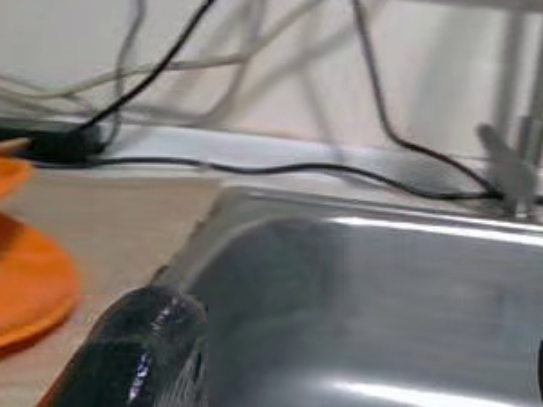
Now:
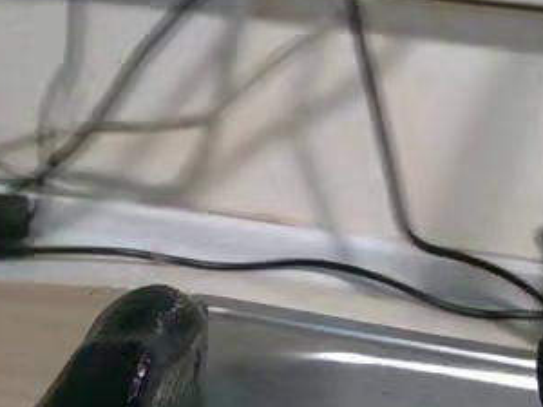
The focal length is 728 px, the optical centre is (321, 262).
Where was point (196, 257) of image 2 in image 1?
[230, 164]
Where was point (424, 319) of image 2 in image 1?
[403, 199]
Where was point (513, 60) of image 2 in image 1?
[459, 12]
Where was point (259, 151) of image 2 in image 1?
[277, 83]
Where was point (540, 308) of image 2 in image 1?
[482, 190]
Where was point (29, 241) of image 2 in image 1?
[104, 155]
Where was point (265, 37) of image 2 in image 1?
out of view
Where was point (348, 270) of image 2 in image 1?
[344, 170]
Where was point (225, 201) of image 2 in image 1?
[249, 123]
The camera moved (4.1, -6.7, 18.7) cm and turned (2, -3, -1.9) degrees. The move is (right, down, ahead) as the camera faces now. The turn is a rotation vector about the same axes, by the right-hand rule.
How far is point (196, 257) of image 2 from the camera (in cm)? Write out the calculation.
Match in image 1: (230, 164)
Lens distortion: small
Corrected for the turn = (230, 164) rotated by (-2, 3, 1.9) degrees = (272, 188)
Parallax in x = 272 − 196 = 76 px
Pixels from centre = 272 − 321 = -49 px
Depth = (focal length × move right − pixels from centre × move ahead) / parallax = (728 × 4.1 − (-49) × 18.7) / 76 = (2984.8 − (-916.3)) / 76 = 3901.1 / 76 = 51.3 cm
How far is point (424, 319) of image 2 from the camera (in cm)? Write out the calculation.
Match in image 1: (403, 199)
Lens distortion: small
Corrected for the turn = (403, 199) rotated by (-2, 3, 1.9) degrees = (443, 228)
Parallax in y = 228 − 319 = -91 px
Pixels from centre = 228 − 262 = -34 px
Depth = (focal length × move down − pixels from centre × move ahead) / parallax = (728 × (-6.7) − (-34) × 18.7) / (-91) = (-4877.6 − (-635.8)) / (-91) = -4241.8 / (-91) = 46.6 cm
